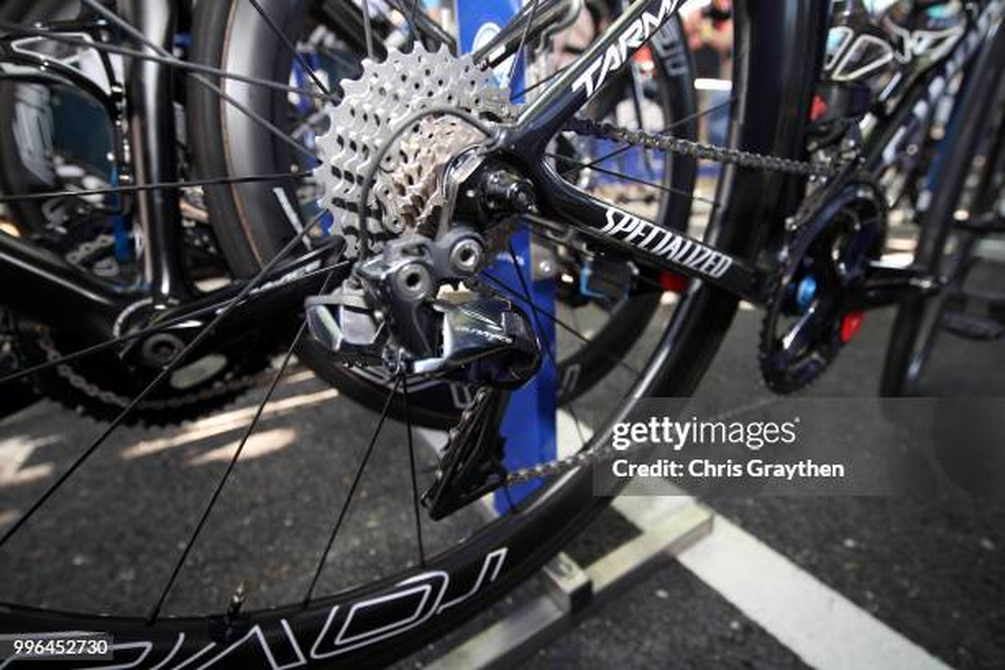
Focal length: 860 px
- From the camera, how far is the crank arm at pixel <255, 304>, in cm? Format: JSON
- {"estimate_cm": 53.7}
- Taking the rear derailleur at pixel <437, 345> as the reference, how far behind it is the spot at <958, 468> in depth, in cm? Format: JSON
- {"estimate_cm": 40.1}
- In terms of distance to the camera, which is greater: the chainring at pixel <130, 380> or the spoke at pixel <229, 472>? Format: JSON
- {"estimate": "chainring"}
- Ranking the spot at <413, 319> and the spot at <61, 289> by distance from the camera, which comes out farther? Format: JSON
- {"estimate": "spot at <61, 289>"}
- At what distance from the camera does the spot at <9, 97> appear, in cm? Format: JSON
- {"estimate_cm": 78.1}
